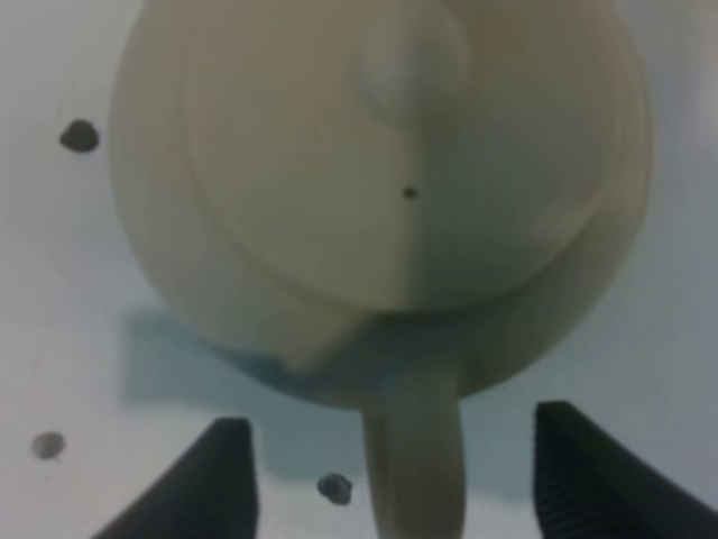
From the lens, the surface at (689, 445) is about 17.0 centimetres away.
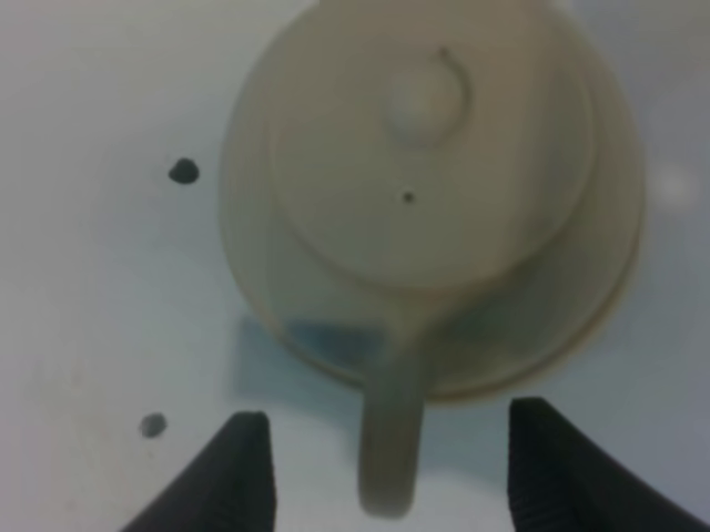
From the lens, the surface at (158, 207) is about 19.8 centimetres away.
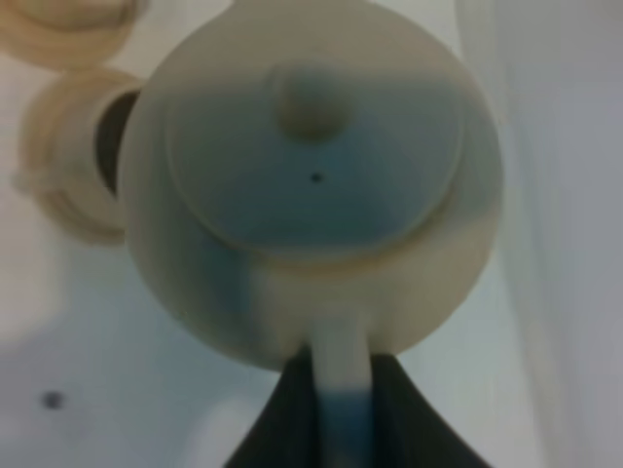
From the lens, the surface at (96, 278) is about 26.2 centimetres away.
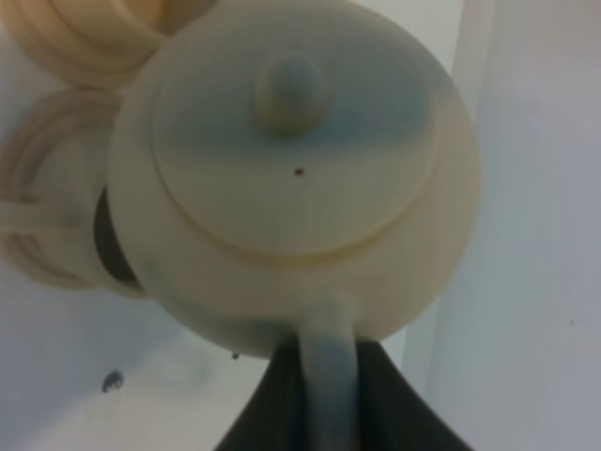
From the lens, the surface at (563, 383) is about 45.6 centimetres away.
